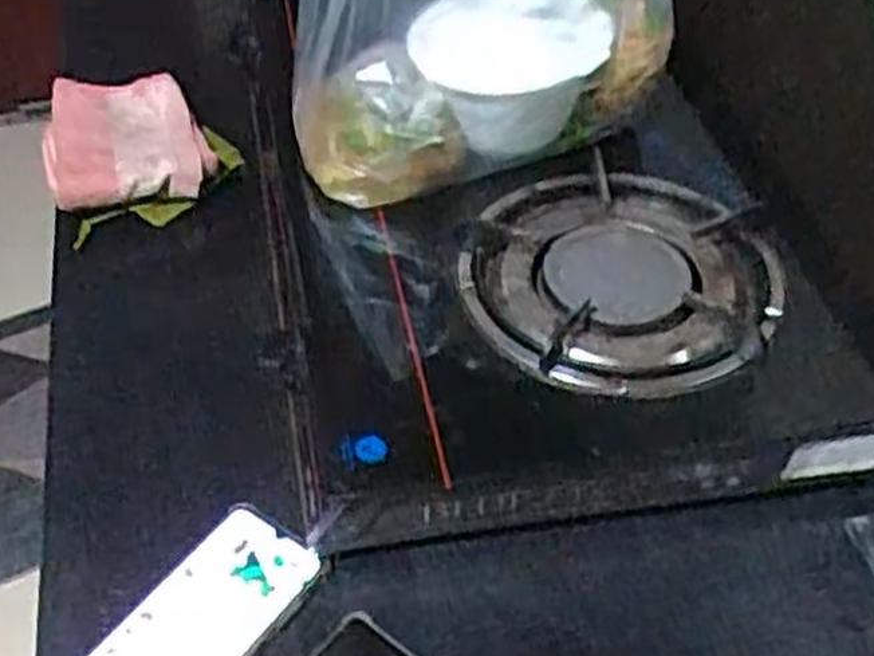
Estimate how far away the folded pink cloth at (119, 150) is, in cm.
91.2
